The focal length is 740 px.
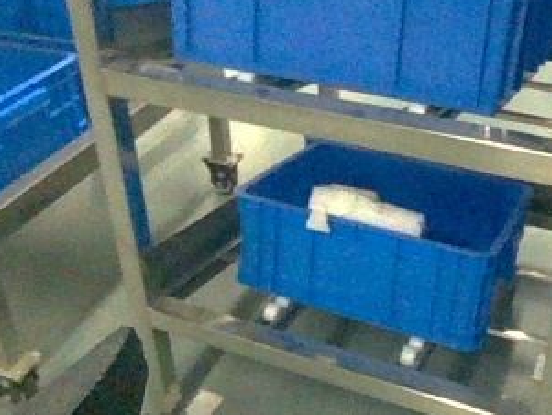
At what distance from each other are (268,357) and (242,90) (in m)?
0.427

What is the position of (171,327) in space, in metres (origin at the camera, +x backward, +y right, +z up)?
(-1.220, -0.160, -0.188)

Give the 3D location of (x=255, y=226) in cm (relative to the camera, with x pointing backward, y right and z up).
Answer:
(-119.3, -2.9, -3.0)

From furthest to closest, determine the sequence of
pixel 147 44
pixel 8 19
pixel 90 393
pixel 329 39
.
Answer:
pixel 8 19 → pixel 147 44 → pixel 329 39 → pixel 90 393

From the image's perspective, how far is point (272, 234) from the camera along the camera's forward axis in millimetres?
1182

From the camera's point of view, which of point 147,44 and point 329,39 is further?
point 147,44

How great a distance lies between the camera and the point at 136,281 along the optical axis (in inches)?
47.48

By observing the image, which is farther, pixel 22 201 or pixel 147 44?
pixel 22 201

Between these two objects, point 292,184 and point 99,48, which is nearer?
point 99,48

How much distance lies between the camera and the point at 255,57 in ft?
3.103

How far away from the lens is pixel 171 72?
98.2 cm

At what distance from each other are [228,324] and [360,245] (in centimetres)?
23.9

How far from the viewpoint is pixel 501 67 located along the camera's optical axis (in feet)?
2.629

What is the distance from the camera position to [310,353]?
3.639 ft

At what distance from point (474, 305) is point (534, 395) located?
0.768ft

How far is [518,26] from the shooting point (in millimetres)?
800

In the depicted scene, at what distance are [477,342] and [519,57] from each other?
0.459m

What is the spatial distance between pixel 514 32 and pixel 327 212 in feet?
1.395

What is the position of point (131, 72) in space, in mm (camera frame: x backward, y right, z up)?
(-989, -184, 175)

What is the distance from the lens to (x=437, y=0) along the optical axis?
803mm

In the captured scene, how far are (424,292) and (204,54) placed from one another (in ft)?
1.515

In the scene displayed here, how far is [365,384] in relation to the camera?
3.512ft

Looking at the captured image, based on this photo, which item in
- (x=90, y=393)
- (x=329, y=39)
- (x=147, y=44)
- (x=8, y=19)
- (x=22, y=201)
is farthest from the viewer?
(x=8, y=19)
